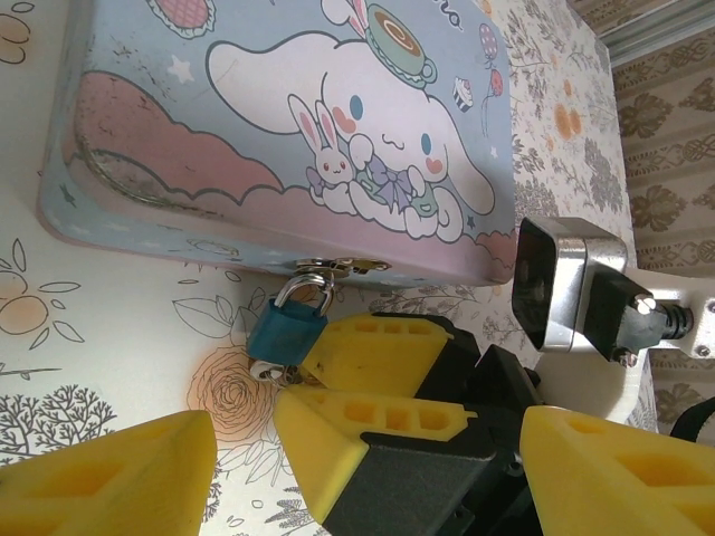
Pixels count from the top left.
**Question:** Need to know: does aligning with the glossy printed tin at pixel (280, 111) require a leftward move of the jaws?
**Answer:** yes

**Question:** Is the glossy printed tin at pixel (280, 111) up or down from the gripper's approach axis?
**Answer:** up

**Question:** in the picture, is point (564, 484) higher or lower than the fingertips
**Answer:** lower

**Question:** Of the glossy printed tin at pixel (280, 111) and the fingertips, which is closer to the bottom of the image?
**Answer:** the fingertips

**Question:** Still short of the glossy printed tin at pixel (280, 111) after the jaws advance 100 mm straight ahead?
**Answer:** no

